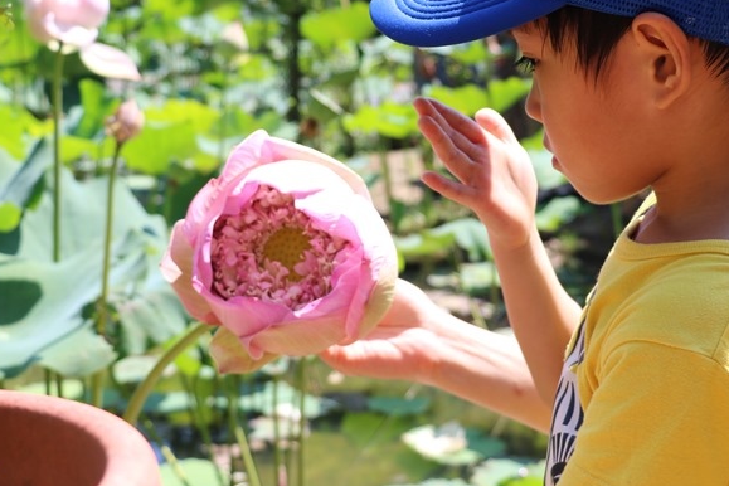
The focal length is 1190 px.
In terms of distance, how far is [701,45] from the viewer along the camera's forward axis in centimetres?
77

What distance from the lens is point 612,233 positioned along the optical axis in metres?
4.46

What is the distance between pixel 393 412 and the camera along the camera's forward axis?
2.92 m

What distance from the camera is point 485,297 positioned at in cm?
385

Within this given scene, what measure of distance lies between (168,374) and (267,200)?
2095mm

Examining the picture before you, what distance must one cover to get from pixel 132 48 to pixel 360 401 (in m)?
1.90

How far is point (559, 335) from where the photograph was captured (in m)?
1.02

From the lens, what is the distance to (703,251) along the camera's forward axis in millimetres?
747

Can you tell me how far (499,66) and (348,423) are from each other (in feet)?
10.4

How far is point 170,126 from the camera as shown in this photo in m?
2.24

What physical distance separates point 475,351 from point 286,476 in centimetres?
109

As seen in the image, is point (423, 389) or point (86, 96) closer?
point (86, 96)

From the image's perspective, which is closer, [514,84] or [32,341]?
[32,341]

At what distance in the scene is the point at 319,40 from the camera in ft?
14.5

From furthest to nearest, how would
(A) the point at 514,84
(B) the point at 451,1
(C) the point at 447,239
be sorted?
(A) the point at 514,84, (C) the point at 447,239, (B) the point at 451,1

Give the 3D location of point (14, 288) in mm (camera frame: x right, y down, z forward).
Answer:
(-444, 58, 1536)

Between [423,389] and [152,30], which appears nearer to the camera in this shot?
[423,389]

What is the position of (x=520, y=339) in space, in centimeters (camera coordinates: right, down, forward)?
(14, 8, 102)

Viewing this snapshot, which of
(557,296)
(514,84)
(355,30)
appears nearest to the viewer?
(557,296)

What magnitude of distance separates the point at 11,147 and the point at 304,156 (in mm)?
1273

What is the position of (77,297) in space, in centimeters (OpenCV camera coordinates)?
(-36, 7, 153)

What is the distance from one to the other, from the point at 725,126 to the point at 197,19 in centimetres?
430

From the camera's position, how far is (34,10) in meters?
1.47
